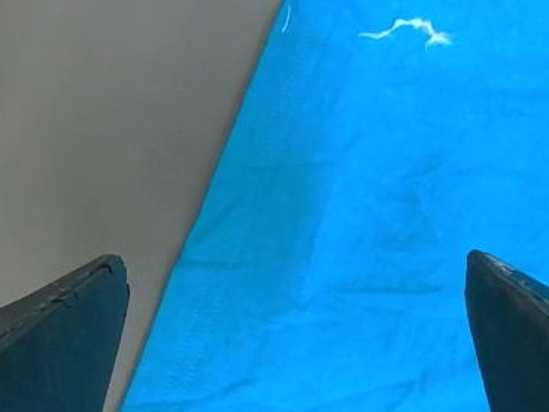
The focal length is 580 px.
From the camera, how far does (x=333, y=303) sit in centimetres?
21.6

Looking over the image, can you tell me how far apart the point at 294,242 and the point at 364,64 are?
2.73 inches

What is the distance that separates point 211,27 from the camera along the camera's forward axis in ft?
0.701

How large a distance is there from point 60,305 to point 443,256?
0.493 feet

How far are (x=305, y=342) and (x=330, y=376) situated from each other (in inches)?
0.63

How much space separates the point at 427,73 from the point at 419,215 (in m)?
0.053

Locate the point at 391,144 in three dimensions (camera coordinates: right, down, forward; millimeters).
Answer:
(43, -23, 213)

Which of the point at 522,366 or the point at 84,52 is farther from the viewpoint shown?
the point at 84,52

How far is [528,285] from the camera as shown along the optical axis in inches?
4.57

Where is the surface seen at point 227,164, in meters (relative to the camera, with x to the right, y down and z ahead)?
(-0.017, -0.015, 0.211)

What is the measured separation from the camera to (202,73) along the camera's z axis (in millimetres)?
214

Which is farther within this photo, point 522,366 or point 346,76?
point 346,76

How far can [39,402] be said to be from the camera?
10.2 cm

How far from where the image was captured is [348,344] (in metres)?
0.216

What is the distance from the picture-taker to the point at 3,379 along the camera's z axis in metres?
0.090

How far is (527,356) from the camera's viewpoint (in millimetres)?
107

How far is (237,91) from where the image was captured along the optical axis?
21.6cm

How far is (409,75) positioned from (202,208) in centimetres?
9.1

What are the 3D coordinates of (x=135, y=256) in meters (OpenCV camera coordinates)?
(-0.050, 0.018, 0.213)

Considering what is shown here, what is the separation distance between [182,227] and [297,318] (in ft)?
0.176

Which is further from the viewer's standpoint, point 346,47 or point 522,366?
point 346,47
